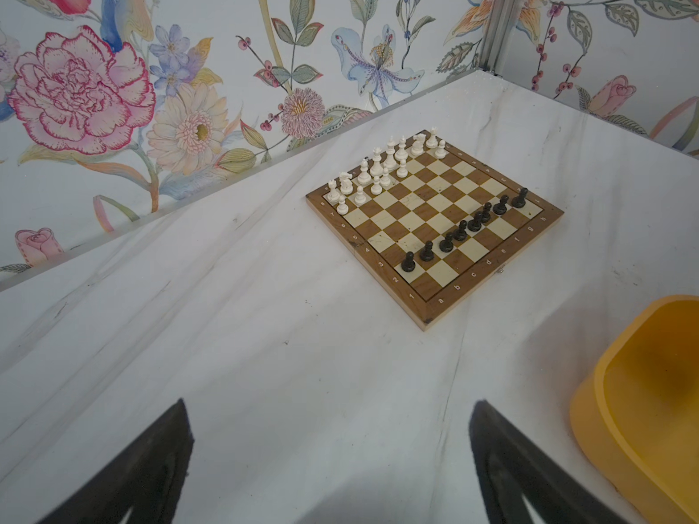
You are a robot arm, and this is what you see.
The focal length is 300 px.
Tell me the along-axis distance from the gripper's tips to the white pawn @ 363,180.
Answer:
About 37.0 cm
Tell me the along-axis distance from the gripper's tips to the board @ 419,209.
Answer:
About 31.7 cm
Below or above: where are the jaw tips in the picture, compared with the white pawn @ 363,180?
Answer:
Below
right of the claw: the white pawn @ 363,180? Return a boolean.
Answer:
True
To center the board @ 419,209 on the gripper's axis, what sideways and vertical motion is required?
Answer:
12.3 cm to the right, then 4.6 cm down
